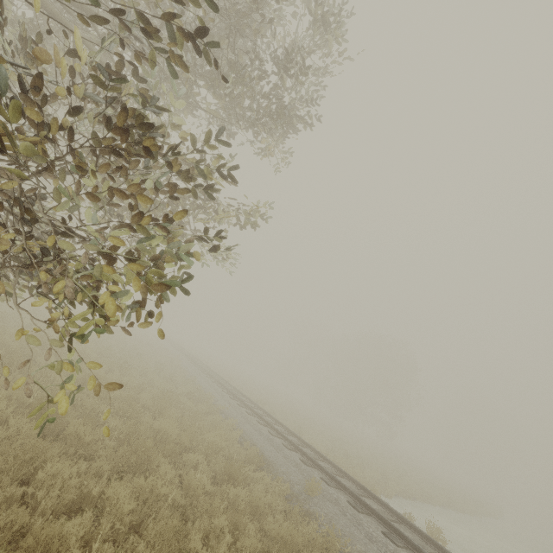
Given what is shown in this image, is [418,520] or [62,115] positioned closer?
[418,520]

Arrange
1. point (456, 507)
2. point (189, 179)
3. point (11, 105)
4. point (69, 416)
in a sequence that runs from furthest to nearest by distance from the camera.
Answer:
point (456, 507) > point (69, 416) > point (189, 179) > point (11, 105)

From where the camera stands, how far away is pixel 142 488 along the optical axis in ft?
16.6

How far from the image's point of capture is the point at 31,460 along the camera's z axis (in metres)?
4.28

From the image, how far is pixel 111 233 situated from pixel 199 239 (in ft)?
3.85

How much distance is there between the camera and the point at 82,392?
310 inches

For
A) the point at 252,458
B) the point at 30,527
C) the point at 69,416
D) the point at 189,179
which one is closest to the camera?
the point at 189,179

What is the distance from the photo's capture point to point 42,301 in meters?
2.63

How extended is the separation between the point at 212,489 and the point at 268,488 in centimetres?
212

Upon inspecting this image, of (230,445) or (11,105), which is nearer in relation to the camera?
(11,105)

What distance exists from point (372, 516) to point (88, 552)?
24.2ft

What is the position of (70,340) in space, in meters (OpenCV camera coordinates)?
(-2.22, 0.69, 2.98)

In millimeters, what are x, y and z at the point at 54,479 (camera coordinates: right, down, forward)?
(-3275, 2994, 4086)

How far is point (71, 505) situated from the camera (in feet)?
13.8

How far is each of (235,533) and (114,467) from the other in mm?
2571

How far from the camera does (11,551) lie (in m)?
3.21

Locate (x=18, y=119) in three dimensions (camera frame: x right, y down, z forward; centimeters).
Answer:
(-183, -111, 196)

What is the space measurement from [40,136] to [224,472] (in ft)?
25.6

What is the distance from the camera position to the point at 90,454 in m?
5.36

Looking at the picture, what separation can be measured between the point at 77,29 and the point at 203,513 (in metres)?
6.75

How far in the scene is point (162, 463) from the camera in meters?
6.07

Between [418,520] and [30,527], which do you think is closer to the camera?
[30,527]

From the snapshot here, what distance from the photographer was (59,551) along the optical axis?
3.25 m
